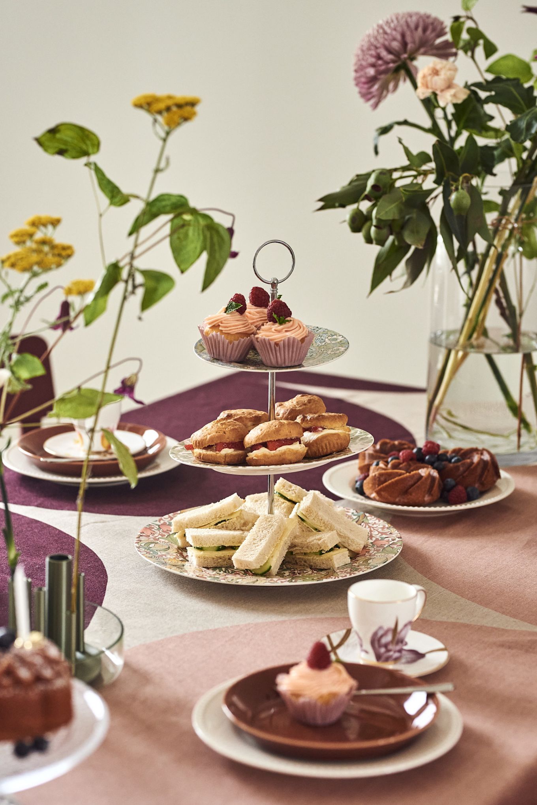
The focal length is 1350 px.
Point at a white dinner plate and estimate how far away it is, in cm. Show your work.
Position in the image: (327, 769)
Edge pixels: (197, 735), (448, 749)
Size in pixels = sqrt((448 - 197)^2 + (749 - 735)^2) = 251 px
Physical size ≈ 21.8 cm
Distance = focal length * physical size / size in pixels = 1350 * 21.8 / 251 = 117.3 cm
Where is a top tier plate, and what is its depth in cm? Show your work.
Position in the image: (313, 358)
Edge pixels: (199, 356), (347, 347)
Size in pixels = sqrt((347 - 199)^2 + (356 - 347)^2) = 148 px
Physical size ≈ 17.4 cm
Distance = focal length * physical size / size in pixels = 1350 * 17.4 / 148 = 158.7 cm
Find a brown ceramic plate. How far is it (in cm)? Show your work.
Position in the image: (343, 735)
Edge pixels: (225, 714), (435, 717)
Size in pixels = sqrt((435 - 225)^2 + (717 - 714)^2) = 210 px
Physical size ≈ 18.4 cm
Distance = focal length * physical size / size in pixels = 1350 * 18.4 / 210 = 118.3 cm
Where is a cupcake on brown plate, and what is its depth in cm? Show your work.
Position in the image: (316, 688)
Edge pixels: (306, 723), (325, 646)
Size in pixels = sqrt((325 - 306)^2 + (723 - 646)^2) = 79 px
Physical size ≈ 7.0 cm
Distance = focal length * physical size / size in pixels = 1350 * 7.0 / 79 = 119.6 cm
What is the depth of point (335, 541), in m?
1.558
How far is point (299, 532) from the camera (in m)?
1.576
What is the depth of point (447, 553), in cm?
165.4
